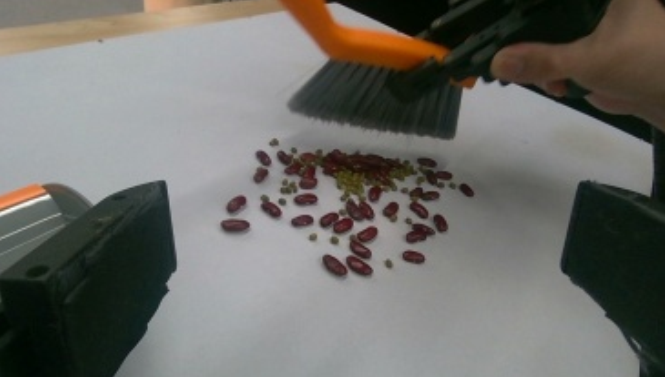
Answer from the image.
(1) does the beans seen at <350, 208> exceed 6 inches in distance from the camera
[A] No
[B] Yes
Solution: B
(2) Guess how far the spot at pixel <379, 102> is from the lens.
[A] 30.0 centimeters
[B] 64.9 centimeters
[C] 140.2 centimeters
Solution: A
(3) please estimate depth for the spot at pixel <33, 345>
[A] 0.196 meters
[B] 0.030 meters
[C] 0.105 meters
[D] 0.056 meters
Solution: D
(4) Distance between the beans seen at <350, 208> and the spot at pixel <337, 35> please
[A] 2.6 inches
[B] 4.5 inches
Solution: B
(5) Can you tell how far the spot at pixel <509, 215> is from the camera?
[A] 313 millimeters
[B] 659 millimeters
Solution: A
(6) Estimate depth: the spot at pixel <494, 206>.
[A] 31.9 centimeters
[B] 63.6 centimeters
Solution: A
